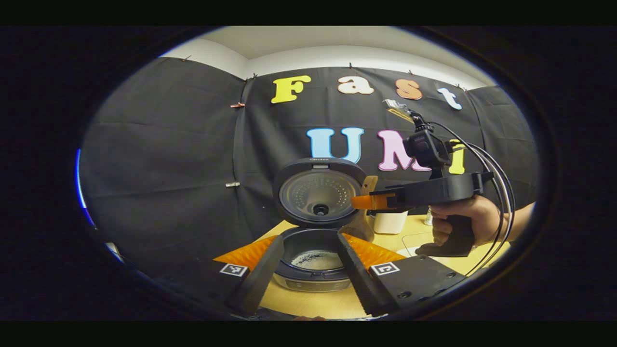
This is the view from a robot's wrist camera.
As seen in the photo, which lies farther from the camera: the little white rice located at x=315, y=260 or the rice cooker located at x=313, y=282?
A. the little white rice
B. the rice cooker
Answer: A.
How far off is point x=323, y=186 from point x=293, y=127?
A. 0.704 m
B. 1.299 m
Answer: A.
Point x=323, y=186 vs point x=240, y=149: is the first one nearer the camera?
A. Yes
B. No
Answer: A.
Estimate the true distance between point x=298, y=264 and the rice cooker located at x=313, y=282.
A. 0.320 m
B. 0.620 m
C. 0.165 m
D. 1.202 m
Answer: C.
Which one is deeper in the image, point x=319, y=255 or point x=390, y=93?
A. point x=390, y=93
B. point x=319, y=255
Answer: A.
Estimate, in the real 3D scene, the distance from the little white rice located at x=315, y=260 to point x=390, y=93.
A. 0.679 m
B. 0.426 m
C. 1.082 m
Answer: C.
